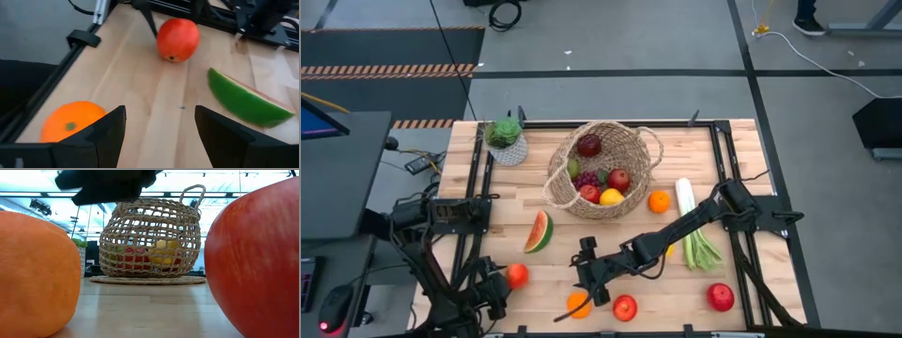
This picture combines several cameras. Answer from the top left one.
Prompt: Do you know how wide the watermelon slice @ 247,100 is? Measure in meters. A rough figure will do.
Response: 0.05 m.

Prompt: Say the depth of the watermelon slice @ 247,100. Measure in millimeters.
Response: 232 mm.

